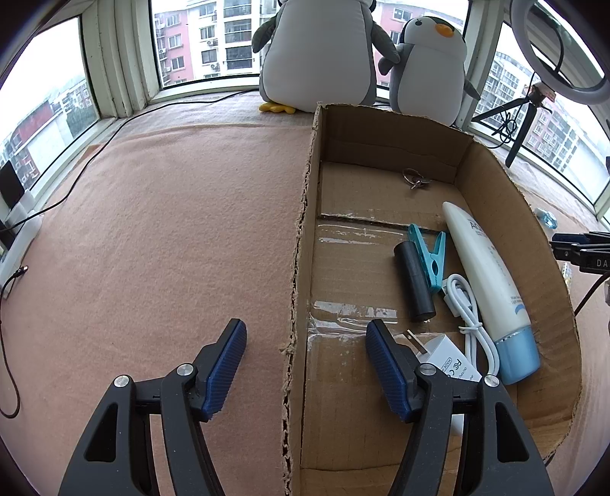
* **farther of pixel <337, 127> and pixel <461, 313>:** Pixel <337, 127>.
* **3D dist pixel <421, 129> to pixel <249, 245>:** 18.7cm.
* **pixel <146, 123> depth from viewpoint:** 30.1cm.
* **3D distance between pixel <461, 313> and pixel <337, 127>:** 18.0cm.
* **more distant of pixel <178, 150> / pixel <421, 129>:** Pixel <178, 150>.
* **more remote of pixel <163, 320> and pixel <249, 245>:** Pixel <249, 245>.
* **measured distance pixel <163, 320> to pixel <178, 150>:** 21.3cm.
